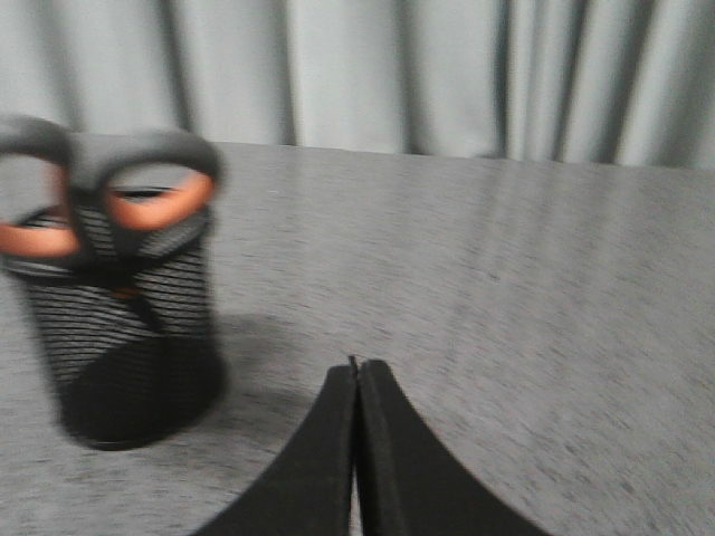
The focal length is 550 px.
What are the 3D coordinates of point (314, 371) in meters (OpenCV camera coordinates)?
(-0.026, 0.063, 0.299)

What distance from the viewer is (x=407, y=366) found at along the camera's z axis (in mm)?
300

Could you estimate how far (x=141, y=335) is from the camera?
9.15 inches

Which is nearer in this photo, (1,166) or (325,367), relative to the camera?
(325,367)

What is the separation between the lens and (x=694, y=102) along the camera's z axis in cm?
54.7

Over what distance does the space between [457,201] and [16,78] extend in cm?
57.8

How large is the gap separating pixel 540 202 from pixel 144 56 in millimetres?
467

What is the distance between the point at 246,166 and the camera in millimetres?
577

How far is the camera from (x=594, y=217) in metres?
0.459

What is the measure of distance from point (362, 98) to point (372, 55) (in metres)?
0.045

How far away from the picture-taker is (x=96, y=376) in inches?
9.35

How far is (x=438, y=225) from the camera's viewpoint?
45.3 centimetres

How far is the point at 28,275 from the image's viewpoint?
212 millimetres

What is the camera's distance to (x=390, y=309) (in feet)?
1.145

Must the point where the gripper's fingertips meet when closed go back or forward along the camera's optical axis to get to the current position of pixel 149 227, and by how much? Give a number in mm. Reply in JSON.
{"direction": "forward", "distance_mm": 79}

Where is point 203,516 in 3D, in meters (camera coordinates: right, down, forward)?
(-0.064, 0.106, 0.224)

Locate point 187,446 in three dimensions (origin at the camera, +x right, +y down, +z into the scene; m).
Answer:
(-0.081, 0.088, 0.256)

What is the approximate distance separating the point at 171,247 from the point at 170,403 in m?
0.080

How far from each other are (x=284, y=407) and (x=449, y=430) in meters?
0.082

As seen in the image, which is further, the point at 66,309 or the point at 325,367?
the point at 325,367

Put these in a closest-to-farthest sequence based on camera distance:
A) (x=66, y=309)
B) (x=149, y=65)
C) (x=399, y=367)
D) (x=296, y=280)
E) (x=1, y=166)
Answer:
1. (x=66, y=309)
2. (x=399, y=367)
3. (x=296, y=280)
4. (x=1, y=166)
5. (x=149, y=65)

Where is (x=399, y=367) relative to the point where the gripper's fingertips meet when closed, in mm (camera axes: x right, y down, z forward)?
(20, 29, 182)

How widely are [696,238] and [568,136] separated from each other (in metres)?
0.206

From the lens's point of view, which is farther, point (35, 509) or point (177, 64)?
point (177, 64)

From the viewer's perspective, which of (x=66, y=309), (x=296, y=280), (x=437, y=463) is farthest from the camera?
(x=296, y=280)

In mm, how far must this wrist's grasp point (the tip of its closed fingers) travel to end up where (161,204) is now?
119

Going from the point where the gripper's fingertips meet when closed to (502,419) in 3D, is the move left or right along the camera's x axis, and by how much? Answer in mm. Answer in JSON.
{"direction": "right", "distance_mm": 67}
